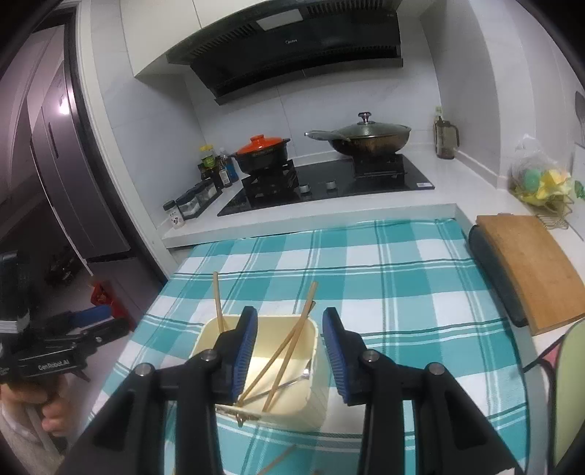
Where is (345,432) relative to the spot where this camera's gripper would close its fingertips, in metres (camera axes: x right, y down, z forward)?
(0.076, 0.206, 0.095)

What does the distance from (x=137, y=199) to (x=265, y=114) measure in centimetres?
71.4

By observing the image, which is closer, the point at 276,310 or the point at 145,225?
the point at 276,310

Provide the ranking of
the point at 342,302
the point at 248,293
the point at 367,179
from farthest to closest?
the point at 367,179 > the point at 248,293 > the point at 342,302

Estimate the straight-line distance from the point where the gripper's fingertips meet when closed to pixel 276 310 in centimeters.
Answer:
32.4

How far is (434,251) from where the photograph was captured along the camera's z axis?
0.440m

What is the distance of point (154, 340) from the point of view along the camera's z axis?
0.446m

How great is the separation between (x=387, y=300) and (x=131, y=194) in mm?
864

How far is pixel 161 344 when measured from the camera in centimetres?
43.4

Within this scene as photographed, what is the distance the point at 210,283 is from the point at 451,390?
1.923ft

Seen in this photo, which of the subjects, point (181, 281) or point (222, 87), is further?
point (222, 87)

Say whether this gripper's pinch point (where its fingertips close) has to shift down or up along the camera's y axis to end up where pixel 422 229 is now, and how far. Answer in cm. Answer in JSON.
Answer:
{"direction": "up", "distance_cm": 9.8}

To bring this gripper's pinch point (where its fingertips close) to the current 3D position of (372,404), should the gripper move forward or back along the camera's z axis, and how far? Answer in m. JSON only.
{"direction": "back", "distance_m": 0.074}

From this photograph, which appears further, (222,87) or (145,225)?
(222,87)

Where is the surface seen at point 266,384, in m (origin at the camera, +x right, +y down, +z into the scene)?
(-0.036, 0.211, 0.313)

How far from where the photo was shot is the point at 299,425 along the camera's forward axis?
0.210 meters

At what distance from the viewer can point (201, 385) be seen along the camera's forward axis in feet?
0.203

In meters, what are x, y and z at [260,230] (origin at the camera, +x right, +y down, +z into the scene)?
(-0.085, -0.067, 0.676)

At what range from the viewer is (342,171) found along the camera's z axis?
0.821 metres

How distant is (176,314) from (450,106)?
4.163 ft

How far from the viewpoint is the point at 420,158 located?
79.1 centimetres

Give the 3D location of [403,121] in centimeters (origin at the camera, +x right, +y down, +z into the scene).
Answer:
(53.8, -61.9, 82.4)

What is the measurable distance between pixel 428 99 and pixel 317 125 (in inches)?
22.71

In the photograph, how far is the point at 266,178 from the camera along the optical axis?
33.65 inches

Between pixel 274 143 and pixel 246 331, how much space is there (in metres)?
0.805

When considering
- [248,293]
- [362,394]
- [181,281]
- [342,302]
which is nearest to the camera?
[362,394]

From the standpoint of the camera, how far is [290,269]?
0.532 meters
